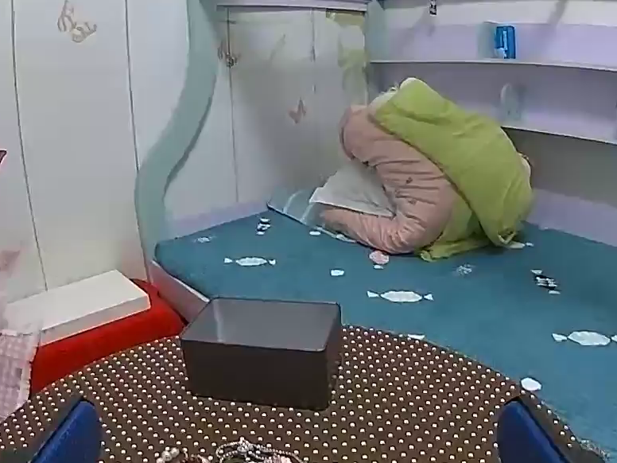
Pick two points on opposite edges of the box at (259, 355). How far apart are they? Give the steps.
Actual span ≈ 10.8 cm
Opposite edges: (257, 404), (262, 300)
Apparent span = √((262 − 257)² + (404 − 300)²) = 104 px
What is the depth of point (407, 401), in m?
0.45
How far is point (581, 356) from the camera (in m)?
0.93
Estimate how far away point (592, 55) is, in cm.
134.9
